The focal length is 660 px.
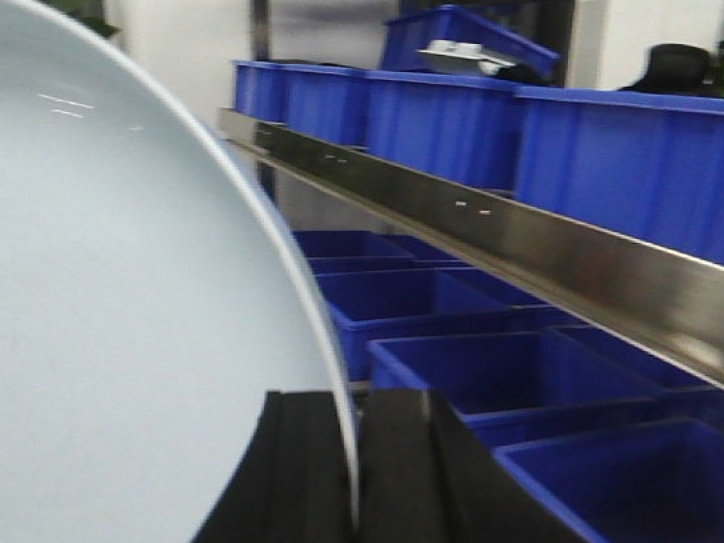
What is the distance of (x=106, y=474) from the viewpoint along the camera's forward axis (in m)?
0.153

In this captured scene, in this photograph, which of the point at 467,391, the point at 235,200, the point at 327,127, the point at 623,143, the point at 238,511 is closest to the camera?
the point at 238,511

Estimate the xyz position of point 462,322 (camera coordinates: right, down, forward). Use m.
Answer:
(0.255, 0.128, 1.682)

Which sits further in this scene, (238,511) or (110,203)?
(110,203)

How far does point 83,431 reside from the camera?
153 mm

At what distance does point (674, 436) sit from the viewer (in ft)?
4.190

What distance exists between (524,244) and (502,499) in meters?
0.740

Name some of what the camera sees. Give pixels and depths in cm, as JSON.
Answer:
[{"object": "steel shelf", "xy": [522, 230], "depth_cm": 80.1}, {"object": "large pale blue-white plate", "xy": [82, 319], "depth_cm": 15.0}]

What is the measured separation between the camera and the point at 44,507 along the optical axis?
0.156m

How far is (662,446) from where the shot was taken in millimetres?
1273

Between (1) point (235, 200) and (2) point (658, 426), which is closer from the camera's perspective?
(1) point (235, 200)

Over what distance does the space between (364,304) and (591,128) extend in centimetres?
119.6

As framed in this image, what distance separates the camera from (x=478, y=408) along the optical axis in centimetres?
157.6

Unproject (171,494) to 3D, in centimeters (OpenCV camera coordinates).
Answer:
(-4.3, 5.1, 15.2)

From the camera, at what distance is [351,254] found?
7.717 ft

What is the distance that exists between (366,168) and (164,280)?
96.9 cm

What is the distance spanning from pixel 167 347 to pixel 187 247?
0.076 ft

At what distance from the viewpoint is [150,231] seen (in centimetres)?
14.5
